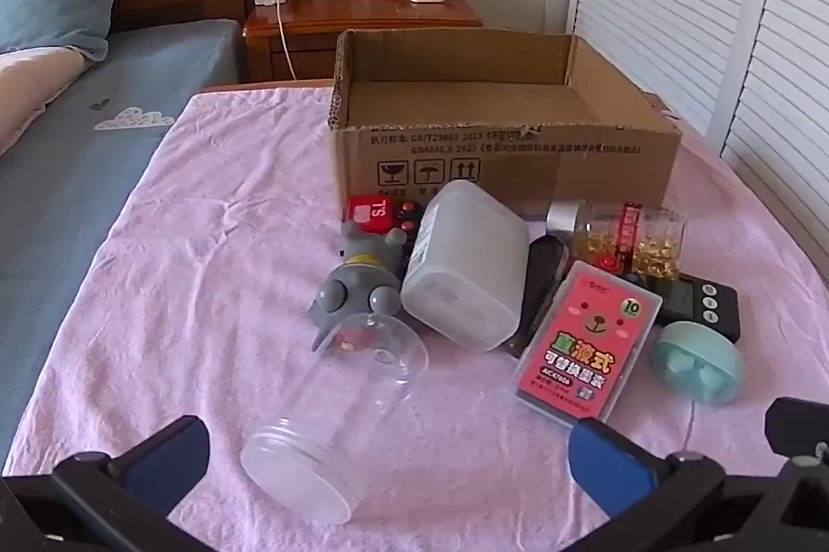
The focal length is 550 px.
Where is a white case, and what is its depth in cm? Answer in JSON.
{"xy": [467, 276], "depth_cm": 27.6}
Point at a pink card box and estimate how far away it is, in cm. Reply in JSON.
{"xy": [589, 346], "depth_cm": 27.4}
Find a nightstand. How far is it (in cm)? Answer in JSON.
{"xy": [360, 17], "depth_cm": 99.9}
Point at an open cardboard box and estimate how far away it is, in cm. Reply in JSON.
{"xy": [501, 157], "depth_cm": 35.6}
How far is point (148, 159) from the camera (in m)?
0.647
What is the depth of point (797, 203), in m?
0.565
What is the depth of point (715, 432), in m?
0.257
